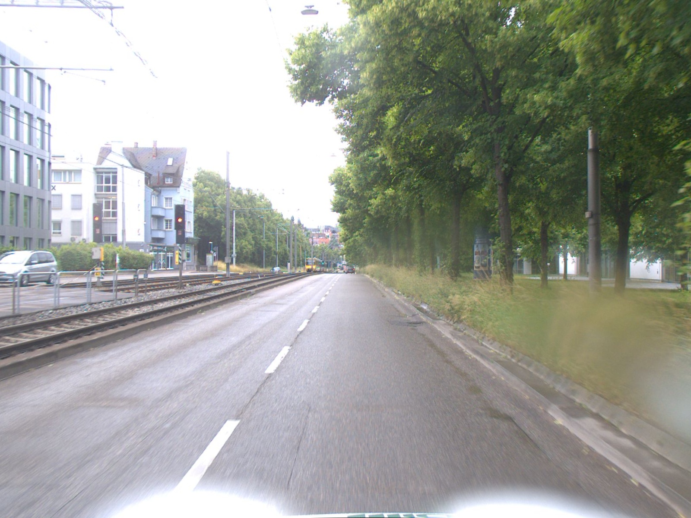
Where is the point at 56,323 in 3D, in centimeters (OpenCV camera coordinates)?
(-651, 138, 1591)

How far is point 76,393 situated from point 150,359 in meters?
2.71

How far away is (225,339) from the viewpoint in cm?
1375

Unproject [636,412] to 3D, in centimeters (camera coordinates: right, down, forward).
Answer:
(261, 132, 619)

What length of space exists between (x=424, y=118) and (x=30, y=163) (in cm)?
5547

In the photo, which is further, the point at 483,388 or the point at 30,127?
the point at 30,127

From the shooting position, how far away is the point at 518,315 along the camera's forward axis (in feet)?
36.1

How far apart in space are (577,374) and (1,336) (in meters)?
10.8

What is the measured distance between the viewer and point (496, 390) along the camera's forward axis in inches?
341

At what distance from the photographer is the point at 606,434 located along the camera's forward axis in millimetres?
6026

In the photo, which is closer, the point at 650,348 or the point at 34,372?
the point at 650,348

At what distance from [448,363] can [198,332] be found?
606cm

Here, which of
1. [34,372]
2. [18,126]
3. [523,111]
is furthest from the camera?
[18,126]

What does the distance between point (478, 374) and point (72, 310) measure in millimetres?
12919

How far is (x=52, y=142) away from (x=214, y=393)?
221ft

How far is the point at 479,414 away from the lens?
7322mm

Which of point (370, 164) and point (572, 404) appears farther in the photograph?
point (370, 164)

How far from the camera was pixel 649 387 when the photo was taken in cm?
578

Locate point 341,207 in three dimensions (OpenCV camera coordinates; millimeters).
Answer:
(-333, -3954, 56561)

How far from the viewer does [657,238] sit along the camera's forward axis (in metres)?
42.8

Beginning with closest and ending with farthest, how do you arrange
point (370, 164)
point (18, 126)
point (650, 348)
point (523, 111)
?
point (650, 348)
point (523, 111)
point (370, 164)
point (18, 126)

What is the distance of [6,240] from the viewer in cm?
5847

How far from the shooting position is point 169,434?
6.26 metres
